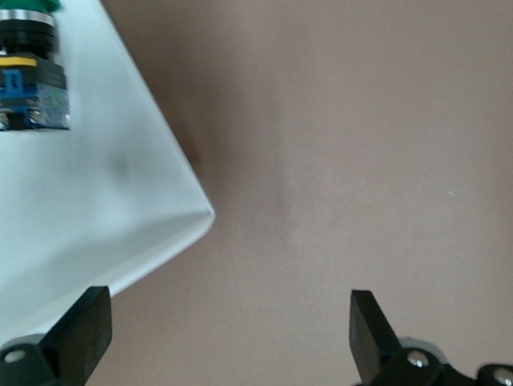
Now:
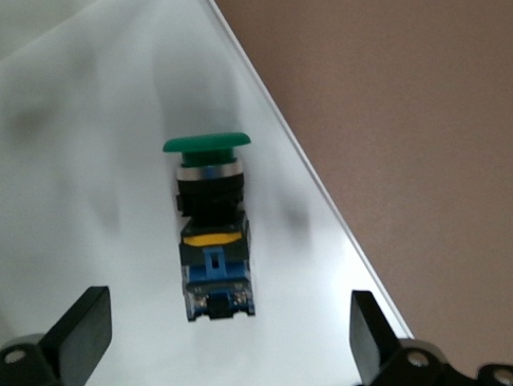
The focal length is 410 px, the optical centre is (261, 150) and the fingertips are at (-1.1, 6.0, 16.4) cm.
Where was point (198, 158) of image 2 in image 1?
[11, 2]
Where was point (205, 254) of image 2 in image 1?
[6, 75]
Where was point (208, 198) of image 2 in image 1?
[14, 33]
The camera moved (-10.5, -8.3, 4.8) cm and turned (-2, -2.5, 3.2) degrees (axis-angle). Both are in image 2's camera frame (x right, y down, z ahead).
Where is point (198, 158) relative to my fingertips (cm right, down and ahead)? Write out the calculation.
In image 1: (11, 2)
Lens distortion: small
Corrected for the turn = (11, 2) rotated by (2, 2.5, -3.2) degrees = (24, 3)
Shift in x = 24 - 198 = -174 px
Pixels from centre = 24 - 261 = -237 px
Depth = (focal length × move right - pixels from centre × move ahead) / shift = (410 × (-10.5) - (-237) × 4.8) / (-174) = (-4305 - (-1137.6)) / (-174) = -3167.4 / (-174) = 18.2 cm
Right of the camera = (x - centre x) × depth / focal length = (198 - 261) × 18.2 / 410 = -2.8 cm
Down from the camera = (y - centre y) × depth / focal length = (158 - 150) × 18.2 / 410 = 0.4 cm
Offset = (right, down, depth) - fingertips = (-2.8, 0.4, 18.2) - (-1.1, 6.0, 16.4) = (-1.7, -5.6, 1.8) cm
Between the fingers? no
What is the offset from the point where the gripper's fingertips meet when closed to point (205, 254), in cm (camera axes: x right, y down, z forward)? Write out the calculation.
In image 1: (6, 75)
Lens distortion: small
Corrected for the turn = (6, 75) rotated by (2, 2.5, -3.2) degrees = (25, 76)
Shift in x = 25 - 205 = -180 px
Pixels from centre = 25 - 261 = -236 px
Depth = (focal length × move right - pixels from centre × move ahead) / shift = (410 × (-10.5) - (-236) × 4.8) / (-180) = (-4305 - (-1132.8)) / (-180) = -3172.2 / (-180) = 17.6 cm
Right of the camera = (x - centre x) × depth / focal length = (205 - 261) × 17.6 / 410 = -2.4 cm
Down from the camera = (y - centre y) × depth / focal length = (254 - 150) × 17.6 / 410 = 4.5 cm
Offset = (right, down, depth) - fingertips = (-2.4, 4.5, 17.6) - (-1.1, 6.0, 16.4) = (-1.3, -1.5, 1.2) cm
Between the fingers? maybe
